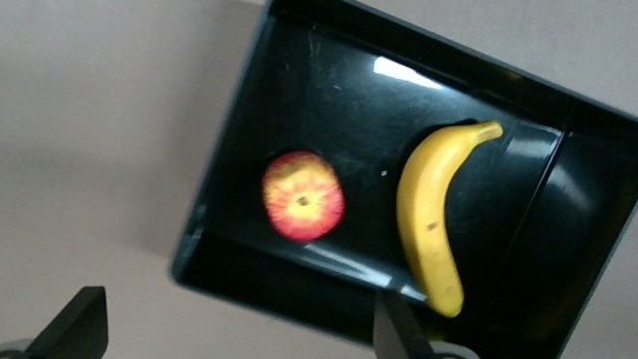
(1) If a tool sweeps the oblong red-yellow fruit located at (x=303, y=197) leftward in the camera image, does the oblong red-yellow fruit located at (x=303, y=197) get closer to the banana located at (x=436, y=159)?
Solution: no
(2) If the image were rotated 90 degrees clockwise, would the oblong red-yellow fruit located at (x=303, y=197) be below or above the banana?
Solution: above
